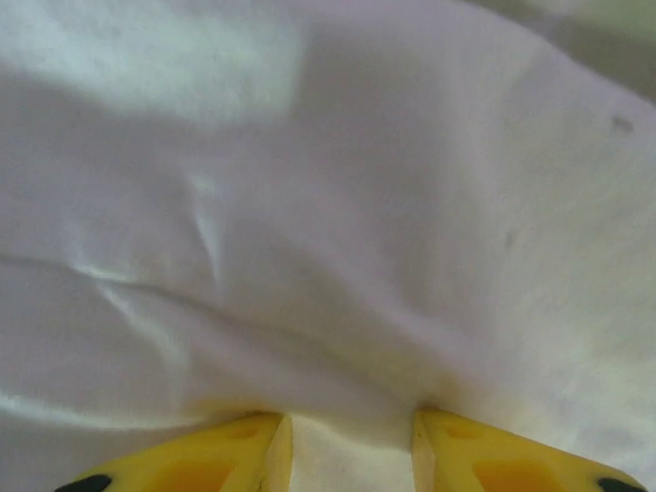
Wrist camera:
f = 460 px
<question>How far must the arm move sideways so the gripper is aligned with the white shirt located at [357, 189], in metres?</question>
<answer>right by 0.001 m</answer>
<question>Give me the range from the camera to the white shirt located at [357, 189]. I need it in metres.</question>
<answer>0.084 m</answer>
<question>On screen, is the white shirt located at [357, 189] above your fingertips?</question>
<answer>yes</answer>
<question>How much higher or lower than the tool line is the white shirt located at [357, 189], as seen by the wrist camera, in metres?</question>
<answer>up by 0.043 m</answer>
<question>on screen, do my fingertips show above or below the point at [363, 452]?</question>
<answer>above</answer>
